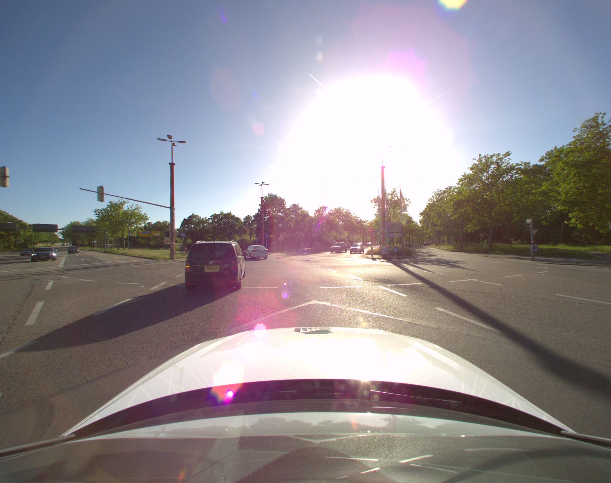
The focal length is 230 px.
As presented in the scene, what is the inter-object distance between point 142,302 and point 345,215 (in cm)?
6922

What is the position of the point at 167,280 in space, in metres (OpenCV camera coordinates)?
(-5.94, 1.65, 9.54)

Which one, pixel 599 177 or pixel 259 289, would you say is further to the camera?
pixel 599 177

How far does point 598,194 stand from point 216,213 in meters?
72.3

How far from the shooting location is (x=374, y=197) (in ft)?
136

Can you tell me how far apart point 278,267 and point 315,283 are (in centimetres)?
584

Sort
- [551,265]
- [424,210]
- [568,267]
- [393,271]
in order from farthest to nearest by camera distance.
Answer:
[424,210], [551,265], [568,267], [393,271]

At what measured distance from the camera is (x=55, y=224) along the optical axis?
58.1 meters

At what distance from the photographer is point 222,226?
67.1 meters

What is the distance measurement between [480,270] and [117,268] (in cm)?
2141

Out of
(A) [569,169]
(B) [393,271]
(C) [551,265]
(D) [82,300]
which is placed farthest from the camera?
(A) [569,169]

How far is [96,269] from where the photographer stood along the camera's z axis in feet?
47.0

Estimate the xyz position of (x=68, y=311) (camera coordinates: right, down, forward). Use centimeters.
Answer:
(-562, 163, 531)

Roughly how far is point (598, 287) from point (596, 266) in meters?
9.47

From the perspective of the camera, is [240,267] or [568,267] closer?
[240,267]

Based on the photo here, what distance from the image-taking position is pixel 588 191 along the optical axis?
102ft

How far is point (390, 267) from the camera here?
13512 millimetres

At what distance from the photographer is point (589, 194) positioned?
2771 cm

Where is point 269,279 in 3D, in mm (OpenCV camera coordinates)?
(-1618, 1566, 9171)

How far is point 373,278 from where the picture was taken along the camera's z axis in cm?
904

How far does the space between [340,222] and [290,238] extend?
17148mm

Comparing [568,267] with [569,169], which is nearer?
[568,267]

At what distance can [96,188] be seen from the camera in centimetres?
1753
